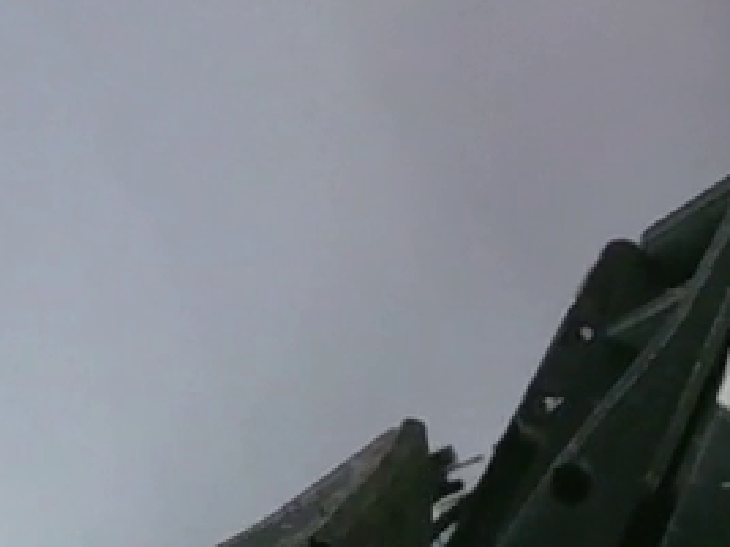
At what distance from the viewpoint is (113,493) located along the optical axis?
0.864 metres

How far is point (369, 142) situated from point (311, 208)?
0.191 ft

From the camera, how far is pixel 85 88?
80.1 cm

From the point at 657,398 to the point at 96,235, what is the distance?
652mm

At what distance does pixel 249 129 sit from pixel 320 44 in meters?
0.072

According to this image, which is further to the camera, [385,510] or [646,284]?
[646,284]

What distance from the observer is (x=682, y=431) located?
0.684 feet

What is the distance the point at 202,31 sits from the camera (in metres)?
0.795

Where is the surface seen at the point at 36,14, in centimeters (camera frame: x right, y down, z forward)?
(-19.2, -15.8, 78.9)

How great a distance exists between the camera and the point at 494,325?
85.2 centimetres

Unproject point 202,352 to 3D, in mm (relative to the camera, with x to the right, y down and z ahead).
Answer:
(-103, 53, 844)

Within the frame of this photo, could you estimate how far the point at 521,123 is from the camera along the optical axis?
81.8 centimetres

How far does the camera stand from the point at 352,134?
81.5 cm

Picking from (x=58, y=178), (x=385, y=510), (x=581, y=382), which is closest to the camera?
(x=385, y=510)

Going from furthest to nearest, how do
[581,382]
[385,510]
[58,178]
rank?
[58,178] > [581,382] > [385,510]

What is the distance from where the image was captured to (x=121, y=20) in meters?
0.791

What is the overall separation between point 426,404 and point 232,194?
198mm

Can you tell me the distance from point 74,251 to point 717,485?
66.5cm

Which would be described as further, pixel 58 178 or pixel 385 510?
pixel 58 178

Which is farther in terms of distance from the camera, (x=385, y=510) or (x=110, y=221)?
(x=110, y=221)

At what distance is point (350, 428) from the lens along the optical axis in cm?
86.3

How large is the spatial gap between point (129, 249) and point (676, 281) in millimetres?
616

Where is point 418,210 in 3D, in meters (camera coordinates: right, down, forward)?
(0.039, -0.043, 0.830)
